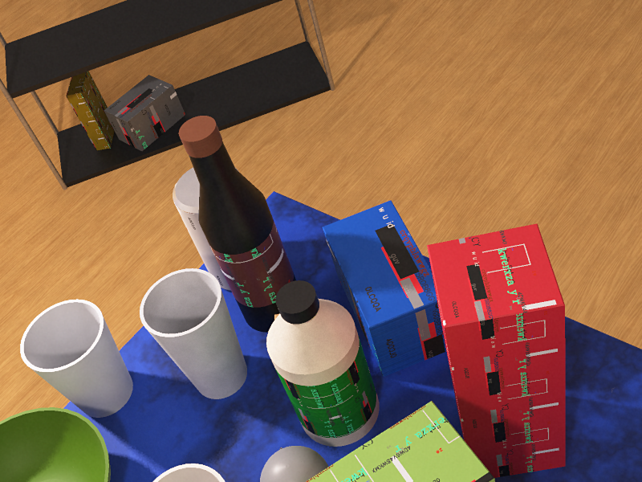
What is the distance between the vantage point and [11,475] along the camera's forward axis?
0.739 meters

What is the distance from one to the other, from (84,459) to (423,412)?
0.354 m

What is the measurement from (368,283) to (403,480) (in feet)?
0.802

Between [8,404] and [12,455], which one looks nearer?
[12,455]

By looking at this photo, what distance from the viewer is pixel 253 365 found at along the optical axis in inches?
30.47

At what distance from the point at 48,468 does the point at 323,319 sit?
12.17 inches

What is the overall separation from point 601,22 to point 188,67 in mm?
1031

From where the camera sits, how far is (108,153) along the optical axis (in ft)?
6.573

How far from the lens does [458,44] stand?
2.010 metres

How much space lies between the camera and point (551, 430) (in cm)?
60.4

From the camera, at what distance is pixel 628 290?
145.1cm

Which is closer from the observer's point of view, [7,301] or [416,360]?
[416,360]

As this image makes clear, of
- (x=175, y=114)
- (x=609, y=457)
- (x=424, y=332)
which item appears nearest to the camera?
(x=609, y=457)

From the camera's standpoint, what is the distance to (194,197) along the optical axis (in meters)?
0.760

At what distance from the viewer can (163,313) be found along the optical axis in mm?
724

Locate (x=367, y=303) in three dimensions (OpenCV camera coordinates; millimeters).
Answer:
(39, 52, 697)

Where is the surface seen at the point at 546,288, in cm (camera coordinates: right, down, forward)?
(13.6, 2.9, 50.5)
